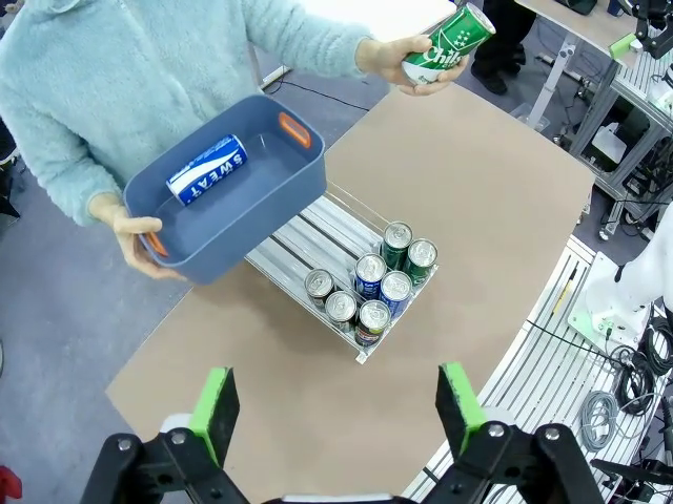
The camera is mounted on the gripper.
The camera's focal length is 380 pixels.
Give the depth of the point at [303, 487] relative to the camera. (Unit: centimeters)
61.5 cm, roughly.
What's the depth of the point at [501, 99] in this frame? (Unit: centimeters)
Depth: 211.8 cm.
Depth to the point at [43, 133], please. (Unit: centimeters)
I'd say 48.1 cm.
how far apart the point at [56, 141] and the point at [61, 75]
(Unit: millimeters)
About 132 mm apart.
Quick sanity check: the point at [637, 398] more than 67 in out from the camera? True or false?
False
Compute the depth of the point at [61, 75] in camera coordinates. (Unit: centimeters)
That's 42.6 cm.
